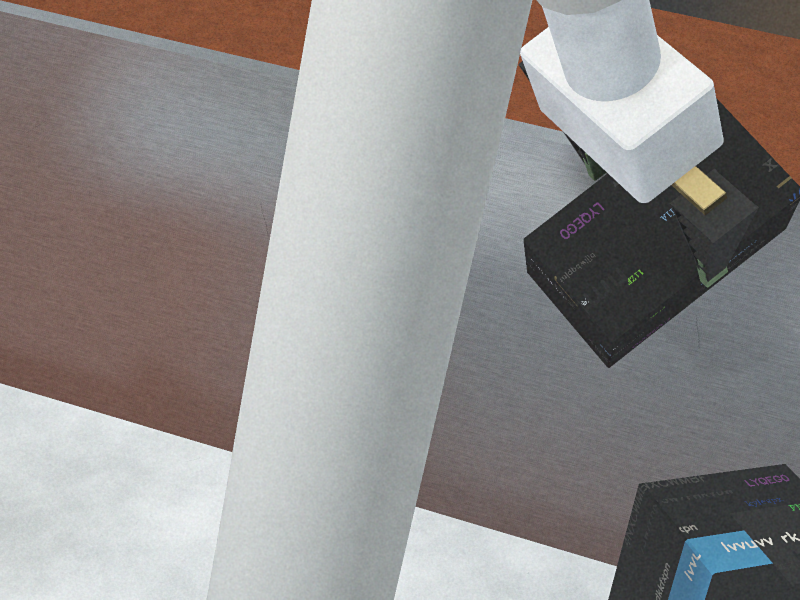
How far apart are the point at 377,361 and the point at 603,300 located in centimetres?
42.0

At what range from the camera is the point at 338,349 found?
347 millimetres

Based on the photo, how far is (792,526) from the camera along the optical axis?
1.561 feet

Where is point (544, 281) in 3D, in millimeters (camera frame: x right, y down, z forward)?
(85, -11, 796)

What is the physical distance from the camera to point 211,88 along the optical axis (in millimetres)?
923

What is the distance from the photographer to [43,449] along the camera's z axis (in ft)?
2.587

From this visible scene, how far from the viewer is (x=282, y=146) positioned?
36.47 inches

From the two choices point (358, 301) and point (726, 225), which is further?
point (726, 225)

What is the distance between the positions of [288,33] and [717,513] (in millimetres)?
3722

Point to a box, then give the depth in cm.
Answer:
(643, 247), 75.7 cm

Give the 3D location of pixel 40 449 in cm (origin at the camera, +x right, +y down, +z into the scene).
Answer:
(-20.9, 8.7, 78.8)

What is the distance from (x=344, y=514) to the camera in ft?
1.193

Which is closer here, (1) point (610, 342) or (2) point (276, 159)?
(1) point (610, 342)

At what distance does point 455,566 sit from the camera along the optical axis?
0.745 metres

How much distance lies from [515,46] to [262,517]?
0.467ft

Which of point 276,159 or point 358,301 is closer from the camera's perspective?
point 358,301

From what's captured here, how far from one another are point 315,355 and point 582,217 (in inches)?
17.28

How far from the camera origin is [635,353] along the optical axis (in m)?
0.915
